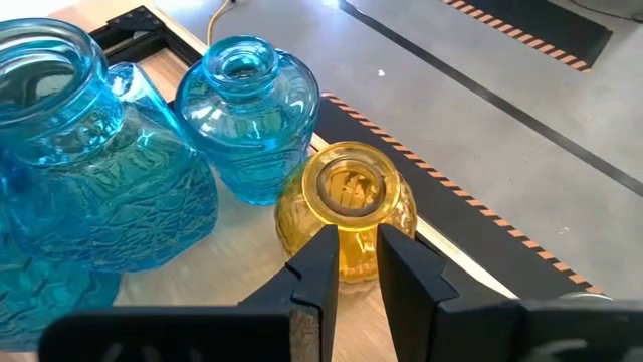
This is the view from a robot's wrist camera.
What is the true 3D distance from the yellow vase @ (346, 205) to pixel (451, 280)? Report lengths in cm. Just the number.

6.0

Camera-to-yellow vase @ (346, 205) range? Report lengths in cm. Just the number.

12.3

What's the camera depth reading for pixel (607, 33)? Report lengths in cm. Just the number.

194.6

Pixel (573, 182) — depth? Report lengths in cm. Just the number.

141.9

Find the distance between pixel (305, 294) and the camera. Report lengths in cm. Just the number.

6.2

